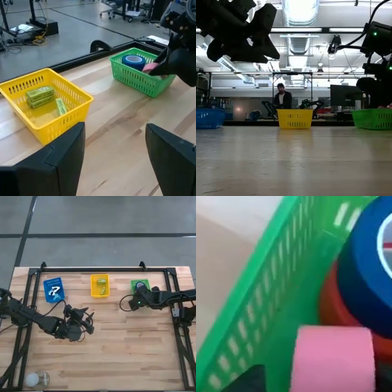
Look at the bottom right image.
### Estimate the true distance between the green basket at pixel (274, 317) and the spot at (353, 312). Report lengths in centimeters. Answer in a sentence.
That's roughly 4.2 centimetres.

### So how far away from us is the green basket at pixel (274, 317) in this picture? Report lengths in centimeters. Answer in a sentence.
The depth is 16.6 centimetres.

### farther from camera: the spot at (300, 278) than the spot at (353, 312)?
Yes

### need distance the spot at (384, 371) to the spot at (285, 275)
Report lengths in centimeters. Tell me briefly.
Best guess: 7.5 centimetres.

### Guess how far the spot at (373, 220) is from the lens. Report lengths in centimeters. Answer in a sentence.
It's 13.9 centimetres away.

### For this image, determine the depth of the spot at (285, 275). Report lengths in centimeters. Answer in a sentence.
It's about 16.1 centimetres away.

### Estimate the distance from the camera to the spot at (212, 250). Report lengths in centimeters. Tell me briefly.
Around 18.5 centimetres.

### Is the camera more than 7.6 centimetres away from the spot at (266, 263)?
Yes

